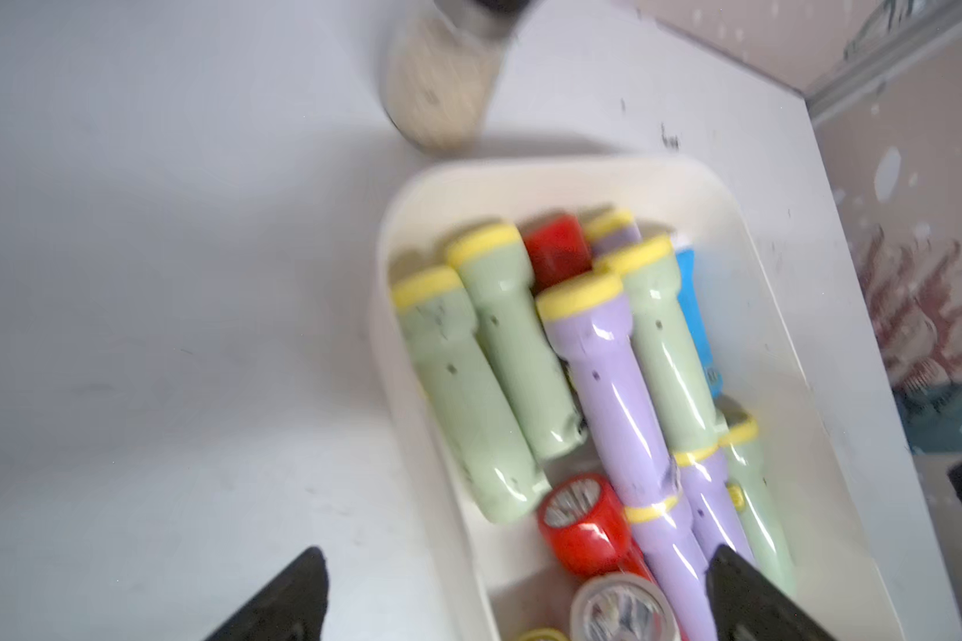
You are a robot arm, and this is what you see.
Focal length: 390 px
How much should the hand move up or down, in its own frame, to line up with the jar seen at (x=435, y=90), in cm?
10.6 centimeters up

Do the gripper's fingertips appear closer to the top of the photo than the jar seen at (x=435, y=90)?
no

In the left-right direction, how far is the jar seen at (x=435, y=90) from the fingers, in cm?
4.3 centimeters to the left

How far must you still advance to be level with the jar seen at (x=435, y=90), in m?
0.186 meters

